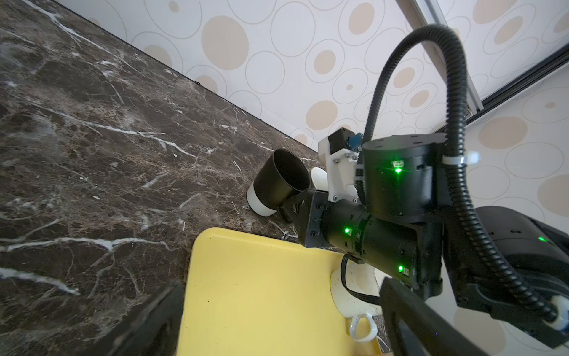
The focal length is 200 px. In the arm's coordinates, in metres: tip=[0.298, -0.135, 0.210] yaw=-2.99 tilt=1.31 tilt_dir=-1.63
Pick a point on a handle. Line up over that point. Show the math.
Handle: pixel (354, 322)
Where the gripper would land: (156, 346)
Offset right in the picture ≈ 0.317 m
Offset up in the picture ≈ 0.051 m
Picture right, in the arm's axes = (cos(yaw), sin(yaw)) = (cos(-2.99), sin(-2.99)) = (-0.989, -0.151)
Picture up, in the arm's axes = (-sin(yaw), cos(yaw)) = (0.151, -0.989)
Move = offset right · picture right + offset up · picture up = 0.317 · (-0.989, -0.151) + 0.051 · (0.151, -0.989) = (-0.306, -0.098) m
Target = tip + move = (0.298, -0.135) + (-0.306, -0.098) = (-0.008, -0.233) m
Length of the move = √((-0.306)² + (-0.098)²) = 0.321 m
Lined up to begin with (within 0.02 m)? 0.321 ≥ 0.02, so no
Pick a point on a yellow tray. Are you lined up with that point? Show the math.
Yellow tray: pixel (259, 307)
Where the gripper would land: (156, 346)
Offset right in the picture ≈ 0.121 m
Offset up in the picture ≈ 0.050 m
Picture right, in the arm's axes = (cos(yaw), sin(yaw)) = (cos(-2.99), sin(-2.99)) = (-0.989, -0.151)
Picture up, in the arm's axes = (-sin(yaw), cos(yaw)) = (0.151, -0.989)
Move = offset right · picture right + offset up · picture up = 0.121 · (-0.989, -0.151) + 0.050 · (0.151, -0.989) = (-0.112, -0.068) m
Target = tip + move = (0.298, -0.135) + (-0.112, -0.068) = (0.186, -0.203) m
Length of the move = √((-0.112)² + (-0.068)²) = 0.131 m
Lined up (within 0.02 m)? 0.131 ≥ 0.02, so no
